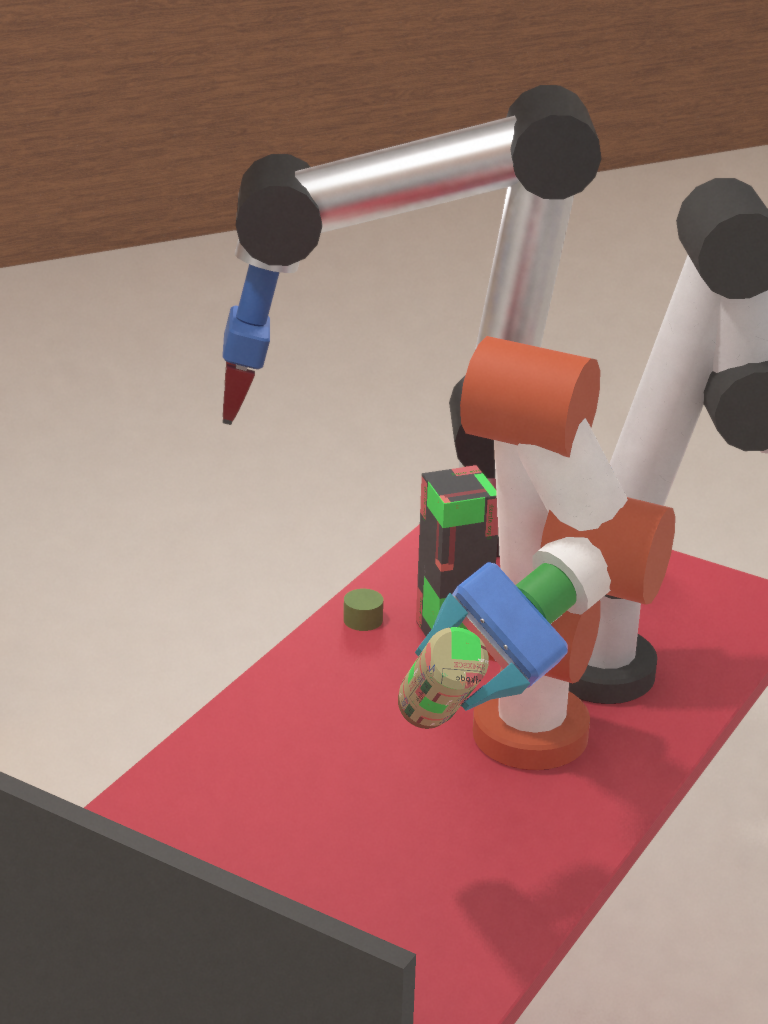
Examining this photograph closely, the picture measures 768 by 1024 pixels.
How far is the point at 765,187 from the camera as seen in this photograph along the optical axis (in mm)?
5668

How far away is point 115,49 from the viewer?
15.975ft

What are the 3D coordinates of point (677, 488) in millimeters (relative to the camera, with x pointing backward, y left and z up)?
(-4063, -629, 50)

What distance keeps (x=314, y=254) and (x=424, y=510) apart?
294.6 centimetres

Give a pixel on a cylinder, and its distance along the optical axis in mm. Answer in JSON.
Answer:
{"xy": [363, 609], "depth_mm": 2346}

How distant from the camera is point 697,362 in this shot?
204.6 centimetres

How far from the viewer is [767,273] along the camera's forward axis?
6.504 ft

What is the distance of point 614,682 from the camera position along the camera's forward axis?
2221mm

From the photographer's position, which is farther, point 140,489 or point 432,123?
point 432,123

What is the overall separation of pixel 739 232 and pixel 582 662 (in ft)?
1.636

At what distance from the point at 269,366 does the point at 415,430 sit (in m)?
0.465

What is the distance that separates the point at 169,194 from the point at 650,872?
276.0 centimetres

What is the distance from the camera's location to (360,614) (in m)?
2.348

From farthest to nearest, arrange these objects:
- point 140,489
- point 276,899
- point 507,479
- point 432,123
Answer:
point 432,123, point 140,489, point 507,479, point 276,899

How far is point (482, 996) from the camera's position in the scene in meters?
1.821

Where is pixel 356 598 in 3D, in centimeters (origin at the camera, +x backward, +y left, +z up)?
(-236.7, 3.4, -10.8)

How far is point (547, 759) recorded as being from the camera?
211.6 centimetres

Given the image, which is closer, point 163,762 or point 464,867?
point 464,867
